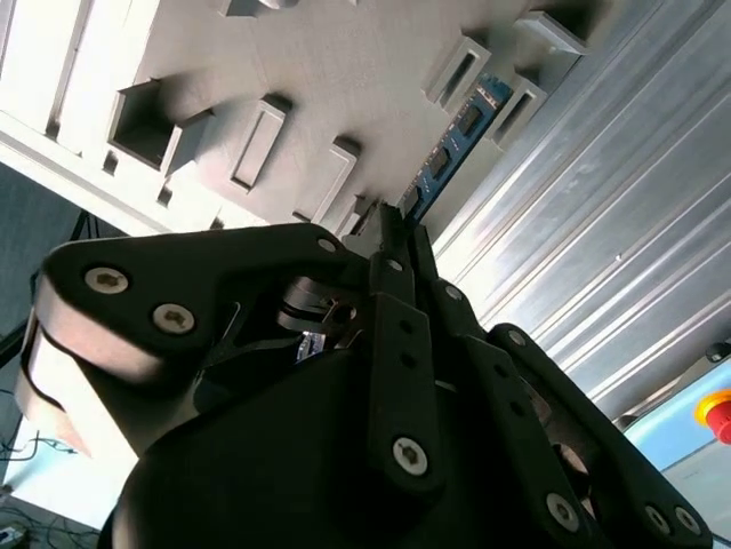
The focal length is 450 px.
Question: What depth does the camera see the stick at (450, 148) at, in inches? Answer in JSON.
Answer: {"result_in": 5.8}

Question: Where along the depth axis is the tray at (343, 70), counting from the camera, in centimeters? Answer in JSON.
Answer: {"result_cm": 25.1}

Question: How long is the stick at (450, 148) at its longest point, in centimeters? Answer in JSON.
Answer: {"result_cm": 5.2}

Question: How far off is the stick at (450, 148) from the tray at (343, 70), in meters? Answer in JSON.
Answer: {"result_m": 0.131}

